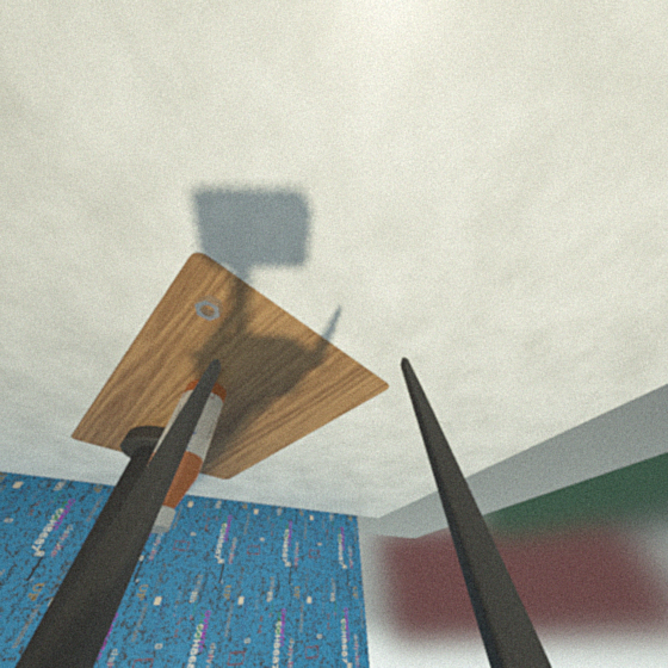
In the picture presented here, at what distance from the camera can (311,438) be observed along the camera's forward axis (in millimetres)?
401

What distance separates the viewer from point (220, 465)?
45.3cm

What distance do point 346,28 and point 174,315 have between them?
23.5 cm

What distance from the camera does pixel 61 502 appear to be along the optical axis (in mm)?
530

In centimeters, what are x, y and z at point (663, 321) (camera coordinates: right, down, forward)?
(34.3, -1.3, 26.4)

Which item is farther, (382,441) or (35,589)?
(35,589)

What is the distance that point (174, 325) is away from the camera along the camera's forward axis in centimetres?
24.5

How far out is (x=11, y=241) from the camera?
0.624 feet

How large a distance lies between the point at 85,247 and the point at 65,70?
0.106 m

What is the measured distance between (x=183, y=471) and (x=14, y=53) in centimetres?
28.8

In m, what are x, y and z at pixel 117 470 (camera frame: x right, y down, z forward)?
(-0.387, 0.244, 0.454)

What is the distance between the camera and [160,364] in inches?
11.02

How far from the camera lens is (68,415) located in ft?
1.111

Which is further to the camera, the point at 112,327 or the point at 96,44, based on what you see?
the point at 112,327

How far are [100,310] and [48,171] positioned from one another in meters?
0.113

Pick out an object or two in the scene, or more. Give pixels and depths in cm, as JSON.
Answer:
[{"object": "bottle", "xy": [191, 455], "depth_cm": 24.1}, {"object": "nut", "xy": [208, 311], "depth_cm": 23.1}]

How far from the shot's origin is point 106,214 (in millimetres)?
180

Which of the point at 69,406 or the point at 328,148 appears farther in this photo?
the point at 69,406
